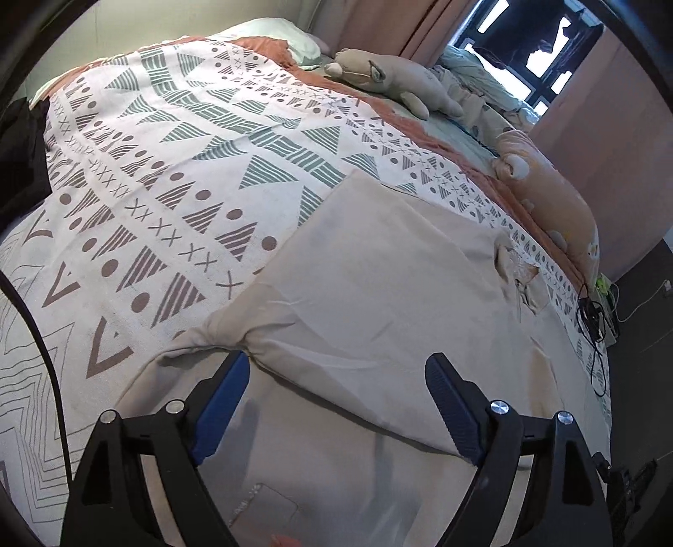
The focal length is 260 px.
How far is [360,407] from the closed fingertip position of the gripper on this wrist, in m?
0.056

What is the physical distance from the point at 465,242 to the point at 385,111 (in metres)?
0.486

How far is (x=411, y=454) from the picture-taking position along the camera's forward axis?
15.8 cm

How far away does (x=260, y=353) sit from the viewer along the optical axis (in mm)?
149

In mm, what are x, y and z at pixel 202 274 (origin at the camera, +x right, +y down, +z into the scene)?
(-98, -8, 174)

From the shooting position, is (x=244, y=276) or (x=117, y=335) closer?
(x=117, y=335)

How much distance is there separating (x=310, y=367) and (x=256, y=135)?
313mm

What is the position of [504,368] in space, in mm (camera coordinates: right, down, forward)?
(197, 96, 242)

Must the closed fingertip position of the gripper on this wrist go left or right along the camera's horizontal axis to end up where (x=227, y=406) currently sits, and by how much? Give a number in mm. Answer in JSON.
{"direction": "left", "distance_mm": 41}

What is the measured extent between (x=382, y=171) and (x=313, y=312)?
0.968 ft

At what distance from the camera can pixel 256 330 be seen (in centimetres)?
15.3

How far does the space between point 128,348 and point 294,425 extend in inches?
4.67

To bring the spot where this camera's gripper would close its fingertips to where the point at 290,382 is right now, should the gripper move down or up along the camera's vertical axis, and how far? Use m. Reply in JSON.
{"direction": "down", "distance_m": 0.028}

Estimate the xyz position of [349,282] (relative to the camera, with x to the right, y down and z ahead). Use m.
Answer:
(0.013, -0.003, 0.217)

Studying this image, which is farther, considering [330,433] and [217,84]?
[217,84]

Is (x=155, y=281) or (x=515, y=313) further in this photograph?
(x=515, y=313)

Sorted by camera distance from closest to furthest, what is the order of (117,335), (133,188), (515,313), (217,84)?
(117,335) < (133,188) < (515,313) < (217,84)

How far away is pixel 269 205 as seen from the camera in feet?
0.796

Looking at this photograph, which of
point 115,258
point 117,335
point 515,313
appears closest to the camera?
point 117,335

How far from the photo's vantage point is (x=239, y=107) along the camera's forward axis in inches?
13.46

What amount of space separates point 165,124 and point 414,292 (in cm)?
39.8

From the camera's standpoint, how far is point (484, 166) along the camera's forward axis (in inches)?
28.10

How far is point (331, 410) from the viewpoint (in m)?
0.158

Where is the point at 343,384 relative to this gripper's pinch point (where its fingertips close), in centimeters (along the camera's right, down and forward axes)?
(0.6, 3.0, 2.9)

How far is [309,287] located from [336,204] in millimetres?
120

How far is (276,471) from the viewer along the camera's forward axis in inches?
4.84

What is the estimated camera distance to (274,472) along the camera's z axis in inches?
4.79
